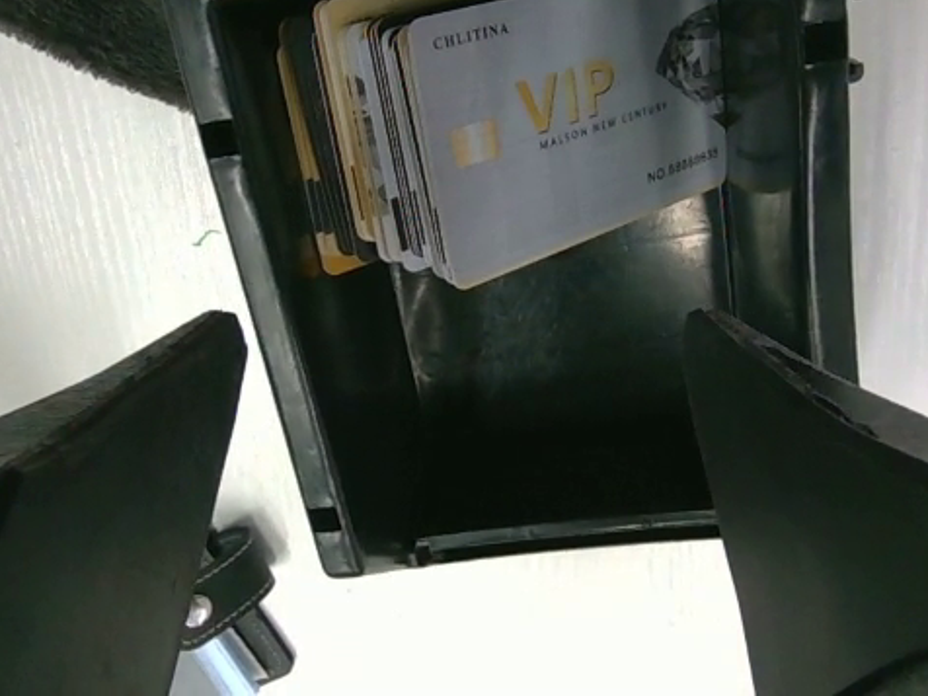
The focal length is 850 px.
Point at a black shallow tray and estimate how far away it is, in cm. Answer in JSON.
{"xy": [486, 412], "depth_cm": 26.5}
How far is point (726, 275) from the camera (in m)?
0.24
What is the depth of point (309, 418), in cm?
18.2
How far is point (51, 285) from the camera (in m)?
0.27
